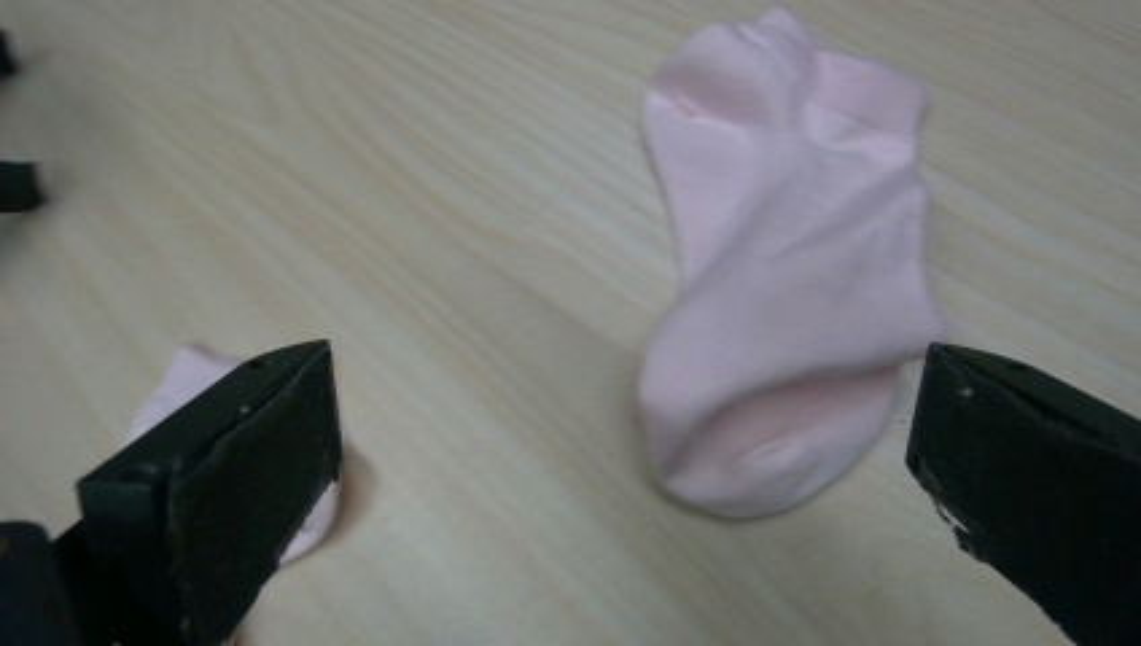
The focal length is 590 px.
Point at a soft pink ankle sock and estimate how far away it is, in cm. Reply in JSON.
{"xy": [781, 119], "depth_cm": 20.5}
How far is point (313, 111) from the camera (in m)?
0.252
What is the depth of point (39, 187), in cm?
26.4
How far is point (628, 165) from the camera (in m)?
0.213
